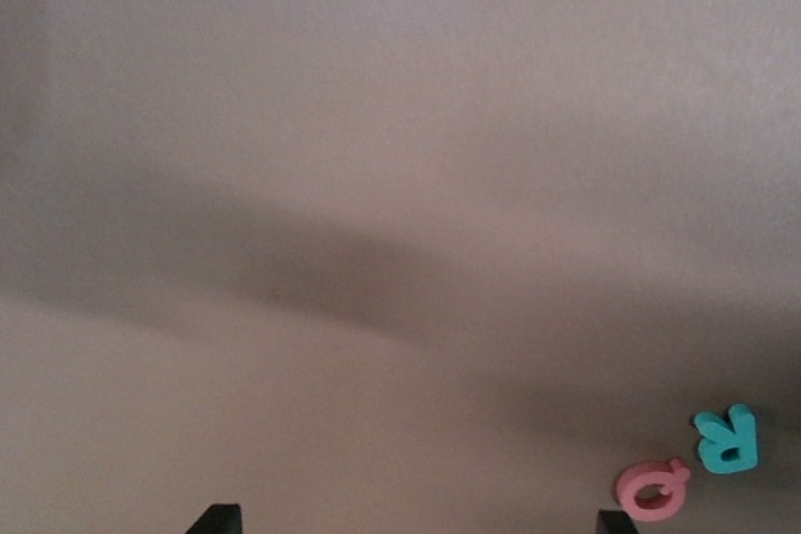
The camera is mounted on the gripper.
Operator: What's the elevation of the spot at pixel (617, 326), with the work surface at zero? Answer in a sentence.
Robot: Its height is 0.0 inches.
